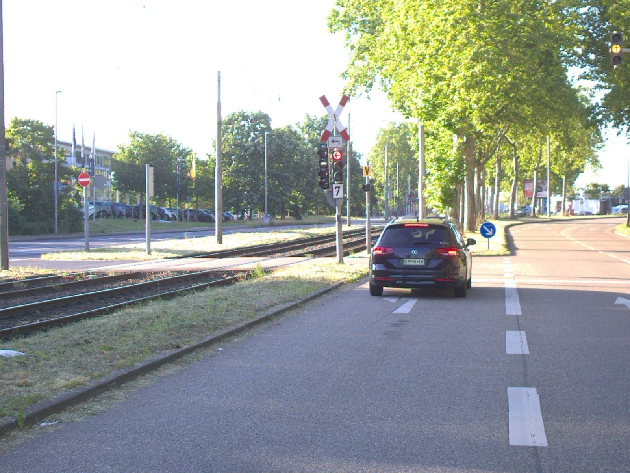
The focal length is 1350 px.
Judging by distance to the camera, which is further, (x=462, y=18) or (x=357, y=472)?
(x=462, y=18)

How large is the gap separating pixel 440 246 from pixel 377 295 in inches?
67.4

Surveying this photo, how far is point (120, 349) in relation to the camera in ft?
43.9

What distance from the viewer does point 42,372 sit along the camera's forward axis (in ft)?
38.2

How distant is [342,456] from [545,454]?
135cm

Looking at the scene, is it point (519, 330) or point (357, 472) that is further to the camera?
point (519, 330)

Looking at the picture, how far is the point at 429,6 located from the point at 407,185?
14.6 meters

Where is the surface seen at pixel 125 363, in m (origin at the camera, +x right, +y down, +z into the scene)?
(-1.78, 1.18, 12.61)

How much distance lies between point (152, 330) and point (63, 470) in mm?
7592

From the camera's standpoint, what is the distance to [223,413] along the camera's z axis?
1033 cm

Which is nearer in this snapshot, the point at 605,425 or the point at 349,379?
the point at 605,425

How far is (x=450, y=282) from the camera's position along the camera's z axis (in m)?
24.4

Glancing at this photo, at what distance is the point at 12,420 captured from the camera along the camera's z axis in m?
9.31

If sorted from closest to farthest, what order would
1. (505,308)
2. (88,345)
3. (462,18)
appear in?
(88,345) → (505,308) → (462,18)

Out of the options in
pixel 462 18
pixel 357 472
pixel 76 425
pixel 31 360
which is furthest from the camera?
pixel 462 18

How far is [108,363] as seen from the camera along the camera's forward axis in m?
12.4

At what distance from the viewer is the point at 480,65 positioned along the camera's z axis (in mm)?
53456

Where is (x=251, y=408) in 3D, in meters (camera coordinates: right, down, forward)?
(-0.51, 1.35, 10.69)

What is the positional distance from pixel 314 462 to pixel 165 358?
516 cm

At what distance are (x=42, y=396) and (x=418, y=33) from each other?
5711cm

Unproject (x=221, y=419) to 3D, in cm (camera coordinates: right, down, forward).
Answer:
(-70, 137, 1017)

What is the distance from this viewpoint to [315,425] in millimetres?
9840

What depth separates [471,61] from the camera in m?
53.9
